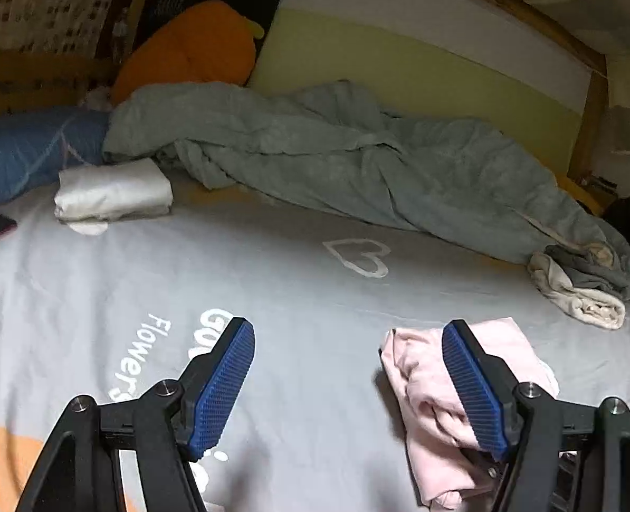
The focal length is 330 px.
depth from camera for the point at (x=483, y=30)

It's 907 mm away.

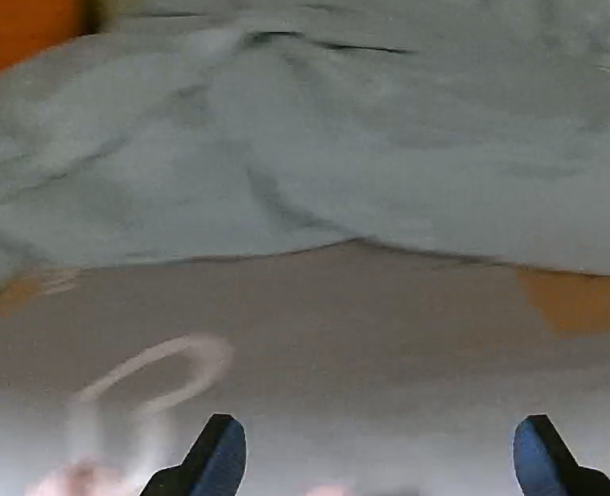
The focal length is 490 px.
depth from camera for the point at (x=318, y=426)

It's 259 mm away.

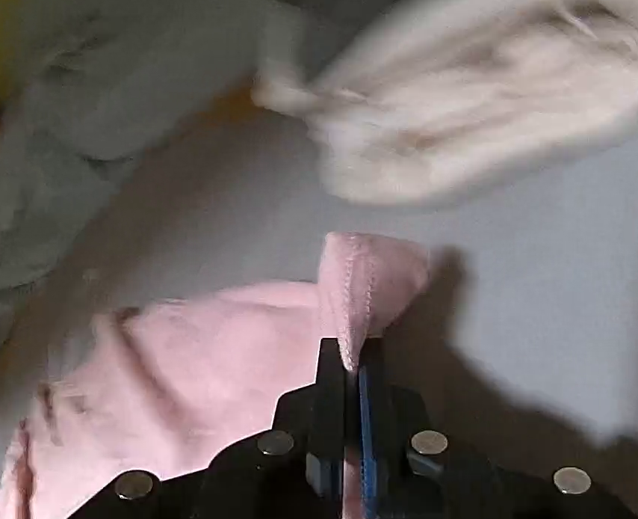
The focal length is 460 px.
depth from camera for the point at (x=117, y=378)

It's 280 mm away.

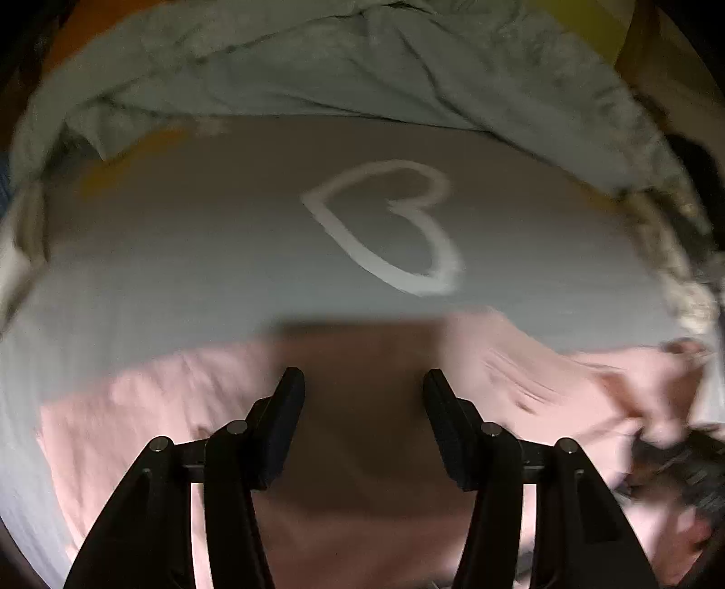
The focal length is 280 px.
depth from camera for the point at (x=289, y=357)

It's 124 mm away.

